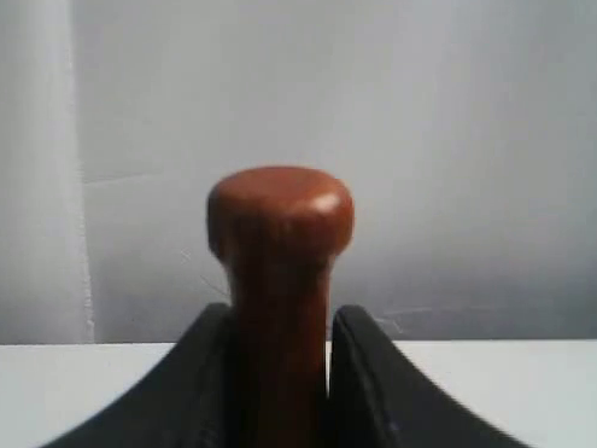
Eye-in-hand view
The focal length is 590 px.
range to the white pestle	white pestle not visible
the reddish-brown pestle compared to point (x=574, y=413), nearer	the reddish-brown pestle
